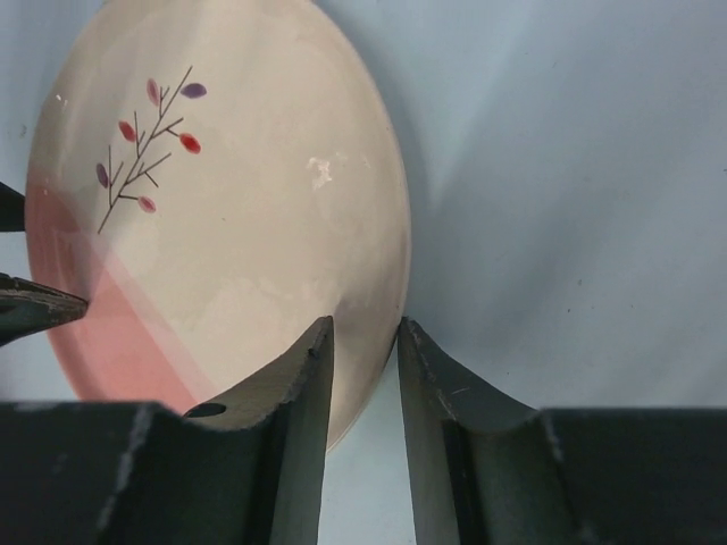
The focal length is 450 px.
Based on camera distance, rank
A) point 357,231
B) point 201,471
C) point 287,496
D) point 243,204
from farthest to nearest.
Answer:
point 243,204 → point 357,231 → point 287,496 → point 201,471

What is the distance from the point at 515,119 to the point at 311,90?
69 millimetres

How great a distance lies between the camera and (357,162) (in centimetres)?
14.6

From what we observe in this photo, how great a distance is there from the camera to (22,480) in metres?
0.031

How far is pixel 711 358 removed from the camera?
0.351 ft

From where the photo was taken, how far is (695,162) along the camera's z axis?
105 mm

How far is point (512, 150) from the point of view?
124mm

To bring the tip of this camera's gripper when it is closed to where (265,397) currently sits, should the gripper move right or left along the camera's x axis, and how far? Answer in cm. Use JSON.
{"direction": "left", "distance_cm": 1.8}

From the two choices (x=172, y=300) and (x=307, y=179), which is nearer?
(x=307, y=179)

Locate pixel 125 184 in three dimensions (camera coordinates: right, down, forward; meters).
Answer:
(-0.111, -0.041, 0.200)

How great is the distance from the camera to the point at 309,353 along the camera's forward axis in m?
0.107

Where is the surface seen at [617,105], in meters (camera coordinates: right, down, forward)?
(0.063, -0.043, 0.112)

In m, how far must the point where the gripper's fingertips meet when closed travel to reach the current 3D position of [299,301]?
0.028

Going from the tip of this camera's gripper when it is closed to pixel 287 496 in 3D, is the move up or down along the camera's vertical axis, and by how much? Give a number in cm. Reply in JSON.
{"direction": "down", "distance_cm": 1.7}

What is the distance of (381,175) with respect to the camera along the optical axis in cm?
14.3

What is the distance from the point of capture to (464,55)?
128 mm

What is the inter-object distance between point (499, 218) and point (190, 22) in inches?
5.65

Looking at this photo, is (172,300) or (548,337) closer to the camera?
(548,337)

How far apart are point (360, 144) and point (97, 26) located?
0.145 m

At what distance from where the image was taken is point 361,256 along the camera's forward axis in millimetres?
149

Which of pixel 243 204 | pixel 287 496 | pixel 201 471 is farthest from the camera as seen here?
pixel 243 204

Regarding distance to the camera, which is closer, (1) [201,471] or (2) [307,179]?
(1) [201,471]

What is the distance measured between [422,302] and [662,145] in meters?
0.076

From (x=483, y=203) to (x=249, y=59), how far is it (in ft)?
0.335

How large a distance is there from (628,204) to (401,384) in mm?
80

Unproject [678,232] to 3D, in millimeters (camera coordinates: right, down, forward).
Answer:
(76, -11, 108)

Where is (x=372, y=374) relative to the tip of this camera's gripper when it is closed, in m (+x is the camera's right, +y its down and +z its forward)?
(0.002, 0.017, 0.002)
